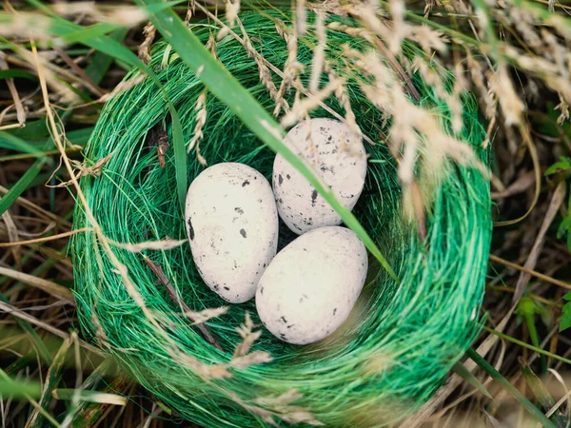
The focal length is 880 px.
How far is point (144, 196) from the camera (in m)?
0.209
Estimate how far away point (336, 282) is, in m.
0.192
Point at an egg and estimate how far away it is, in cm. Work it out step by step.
Location: (231, 228)
Edges: (227, 163), (235, 302)
Span in pixels = sqrt((235 - 227)**2 + (302 - 163)**2) = 139 px
Actual span ~ 3.2 cm
Distance = focal length * actual span / span in pixels = 880 * 3.2 / 139 = 20.3 cm
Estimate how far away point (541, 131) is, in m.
0.238
